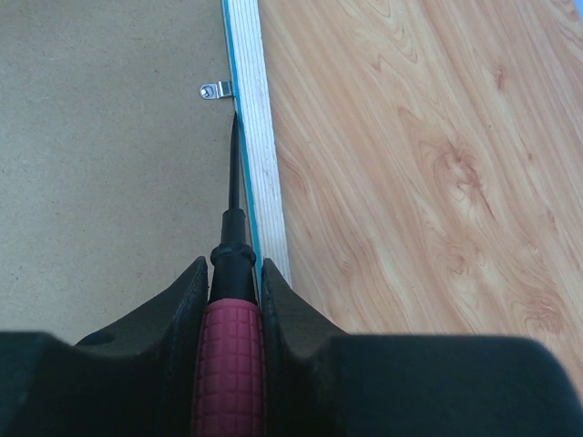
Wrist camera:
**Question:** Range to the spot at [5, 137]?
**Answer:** 15.6 cm

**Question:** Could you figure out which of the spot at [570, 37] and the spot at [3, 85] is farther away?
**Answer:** The spot at [570, 37]

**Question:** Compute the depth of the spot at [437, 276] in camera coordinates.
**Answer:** 25.2 cm

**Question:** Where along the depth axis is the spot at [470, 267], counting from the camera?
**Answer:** 26.2 cm

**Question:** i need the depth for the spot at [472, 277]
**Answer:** 26.2 cm

